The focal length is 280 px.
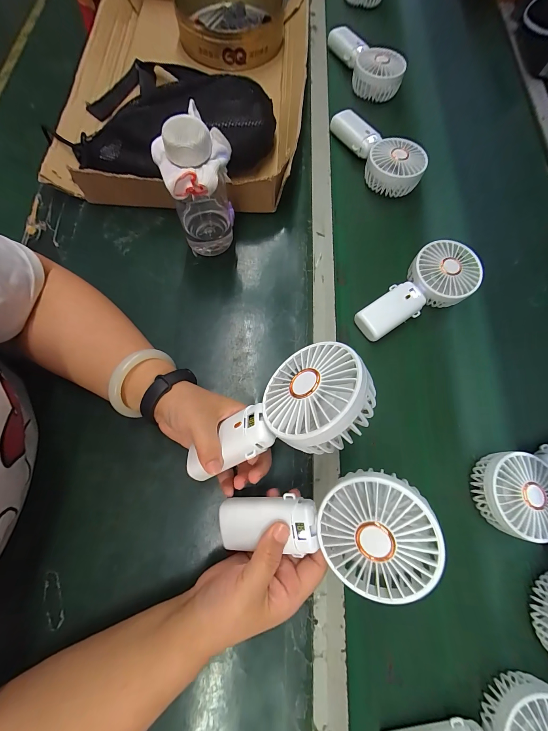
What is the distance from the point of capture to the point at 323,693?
0.268 metres

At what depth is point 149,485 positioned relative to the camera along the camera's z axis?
311mm

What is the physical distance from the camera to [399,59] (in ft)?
1.574

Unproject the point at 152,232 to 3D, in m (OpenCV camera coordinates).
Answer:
(-0.173, -0.190, 0.401)

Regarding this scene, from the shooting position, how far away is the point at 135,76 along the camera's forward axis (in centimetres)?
46.1

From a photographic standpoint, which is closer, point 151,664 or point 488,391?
point 151,664

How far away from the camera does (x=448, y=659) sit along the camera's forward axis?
298 millimetres

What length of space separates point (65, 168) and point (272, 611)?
55.8 centimetres

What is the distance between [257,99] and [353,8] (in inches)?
19.99

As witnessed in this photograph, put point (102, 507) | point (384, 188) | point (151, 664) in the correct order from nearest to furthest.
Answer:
point (151, 664), point (102, 507), point (384, 188)

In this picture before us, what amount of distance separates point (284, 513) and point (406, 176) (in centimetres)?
48.4

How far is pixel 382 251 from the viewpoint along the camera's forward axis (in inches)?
24.27

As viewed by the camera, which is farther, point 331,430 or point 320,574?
point 320,574

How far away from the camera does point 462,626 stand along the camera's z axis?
1.017ft

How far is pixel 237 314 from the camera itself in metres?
0.374

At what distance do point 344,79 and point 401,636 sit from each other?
90.6cm

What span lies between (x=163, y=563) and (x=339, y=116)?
2.263ft

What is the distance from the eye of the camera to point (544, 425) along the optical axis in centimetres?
36.8

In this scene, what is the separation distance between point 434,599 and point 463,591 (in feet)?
0.111

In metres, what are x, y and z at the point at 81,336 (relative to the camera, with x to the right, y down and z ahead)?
(-0.190, -0.028, 0.278)

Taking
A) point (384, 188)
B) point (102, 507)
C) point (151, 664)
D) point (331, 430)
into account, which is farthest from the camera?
point (384, 188)

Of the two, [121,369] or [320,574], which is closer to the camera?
[320,574]

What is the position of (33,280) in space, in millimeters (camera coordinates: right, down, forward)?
(-234, -82, 272)
